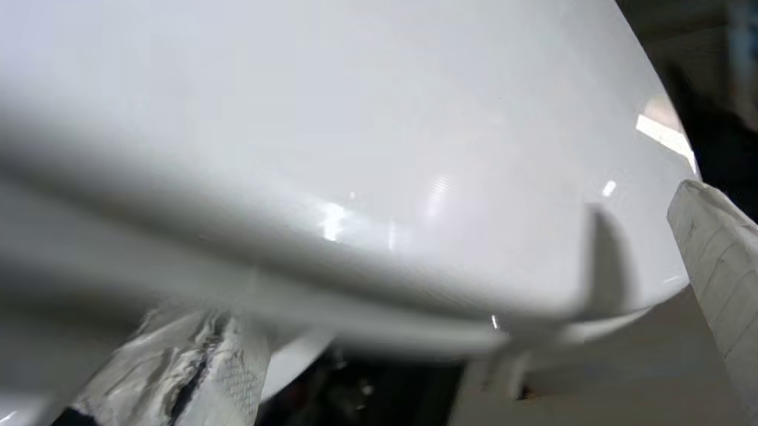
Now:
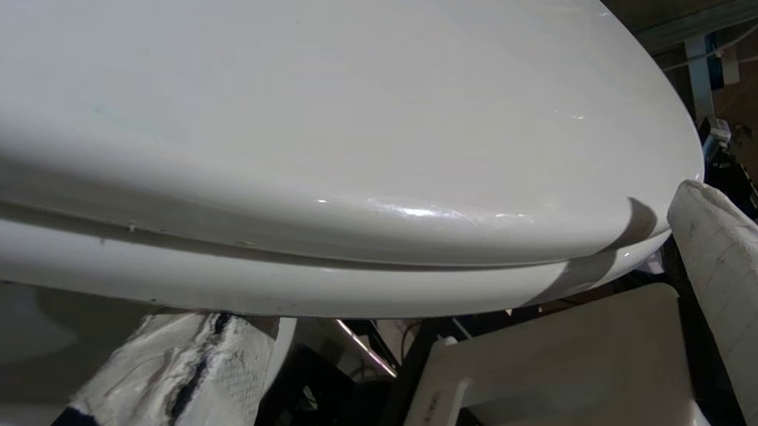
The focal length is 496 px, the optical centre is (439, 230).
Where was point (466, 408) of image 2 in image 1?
[530, 372]
